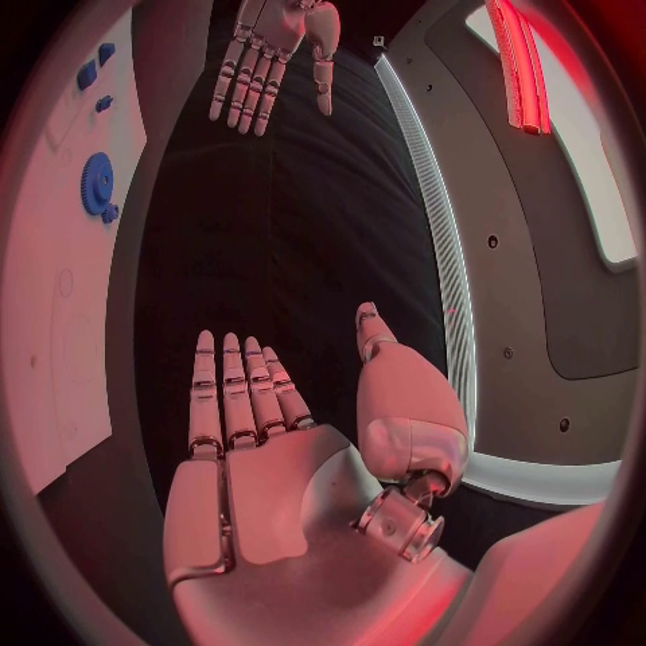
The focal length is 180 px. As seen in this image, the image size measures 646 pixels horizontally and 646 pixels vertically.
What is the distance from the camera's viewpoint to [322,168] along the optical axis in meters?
0.762

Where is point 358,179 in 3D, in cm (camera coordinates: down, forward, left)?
(-67.4, 92.2, -23.7)

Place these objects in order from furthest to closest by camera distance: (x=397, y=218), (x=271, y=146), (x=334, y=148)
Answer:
(x=397, y=218)
(x=334, y=148)
(x=271, y=146)

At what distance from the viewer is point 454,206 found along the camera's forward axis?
1.272m

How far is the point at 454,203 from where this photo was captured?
1266 millimetres

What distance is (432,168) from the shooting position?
136.8cm

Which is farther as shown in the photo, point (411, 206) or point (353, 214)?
point (411, 206)

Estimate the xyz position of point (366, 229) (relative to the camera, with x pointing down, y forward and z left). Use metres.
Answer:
(-0.395, 0.887, -0.255)

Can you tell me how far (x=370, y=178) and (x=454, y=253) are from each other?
3.339ft

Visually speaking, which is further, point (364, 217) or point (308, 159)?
point (364, 217)

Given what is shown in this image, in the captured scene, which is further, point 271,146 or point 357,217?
point 357,217

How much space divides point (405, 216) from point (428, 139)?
99.0 centimetres

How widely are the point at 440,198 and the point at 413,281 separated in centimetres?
96.8

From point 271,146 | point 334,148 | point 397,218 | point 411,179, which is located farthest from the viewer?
point 411,179

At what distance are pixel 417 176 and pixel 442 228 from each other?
1.778 ft

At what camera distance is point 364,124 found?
1.073 metres

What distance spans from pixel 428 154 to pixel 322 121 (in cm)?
134.0

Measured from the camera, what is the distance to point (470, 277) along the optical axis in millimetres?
1256

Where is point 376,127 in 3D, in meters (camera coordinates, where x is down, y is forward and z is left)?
(-1.368, 1.176, -0.505)

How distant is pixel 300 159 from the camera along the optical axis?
69.0cm

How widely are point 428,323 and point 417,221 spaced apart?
723 mm

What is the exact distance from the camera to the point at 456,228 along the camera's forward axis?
1294 mm

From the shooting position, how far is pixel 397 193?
3.898 feet
